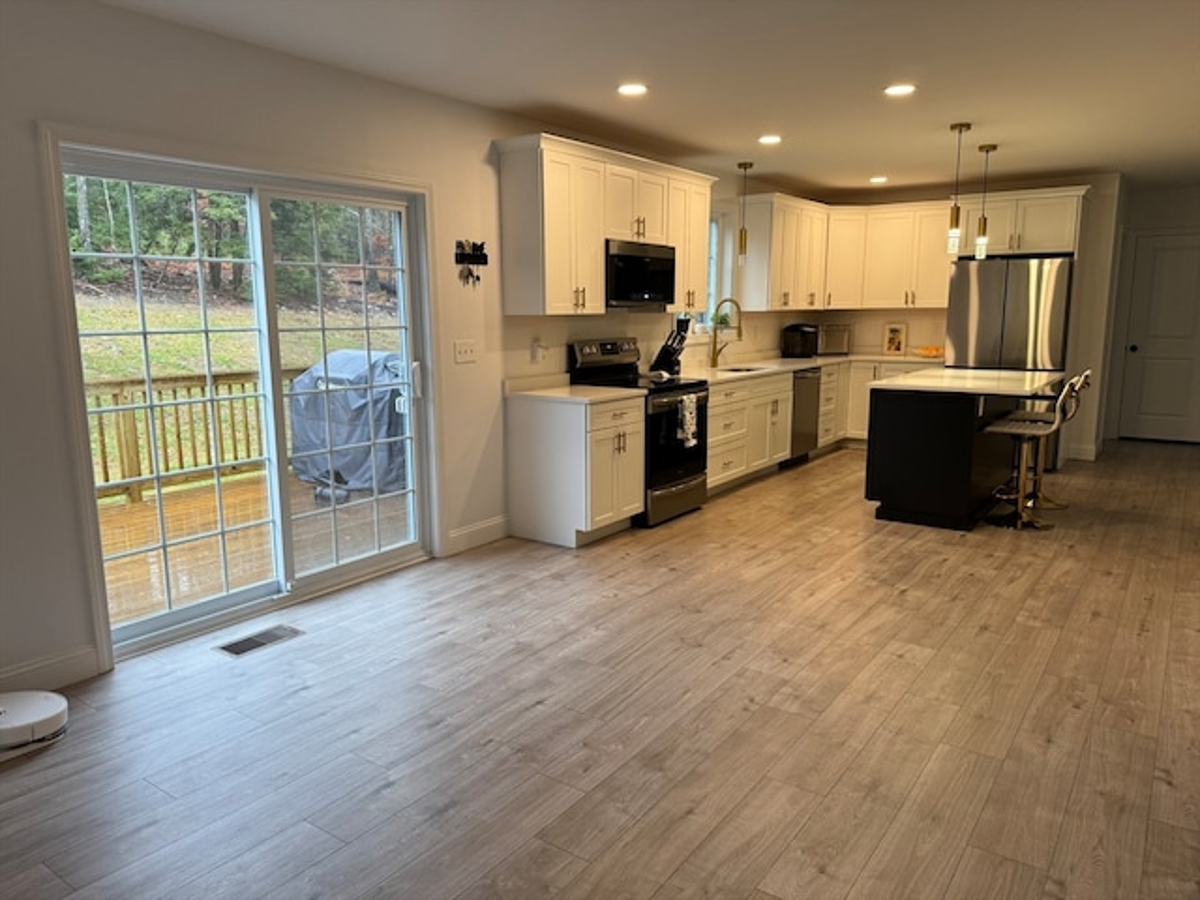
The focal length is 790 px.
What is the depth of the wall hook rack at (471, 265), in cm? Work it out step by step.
Edge pixels: (471, 240), (471, 285)
True size ≈ 25.8 cm
Size in pixels = 285 - 240 = 45 px
Depth = focal length × true size / size in pixels = 790 × 25.8 / 45 = 452.9 cm
